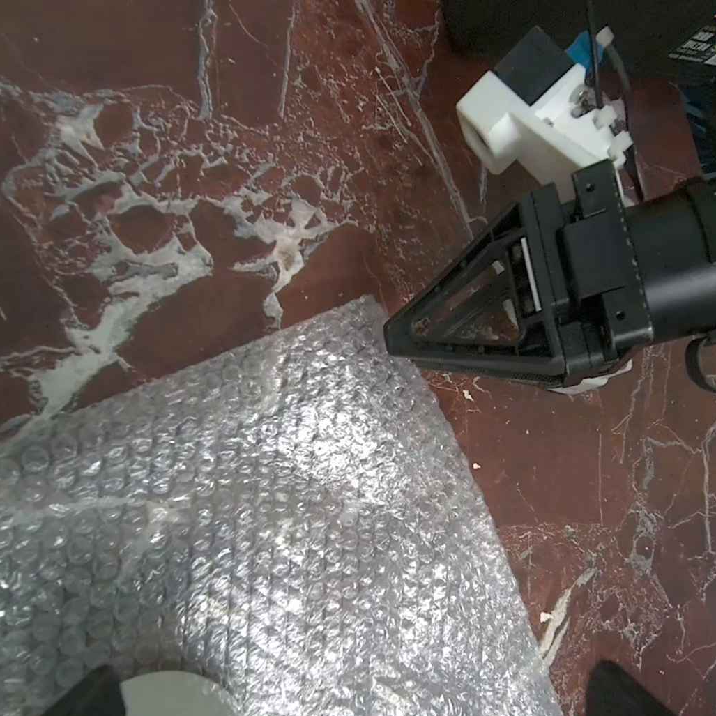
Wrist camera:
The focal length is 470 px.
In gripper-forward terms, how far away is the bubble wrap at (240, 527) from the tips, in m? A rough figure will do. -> Approximately 0.11 meters
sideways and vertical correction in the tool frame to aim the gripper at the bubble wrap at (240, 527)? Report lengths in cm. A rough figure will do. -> Left: 5 centimeters, down: 5 centimeters
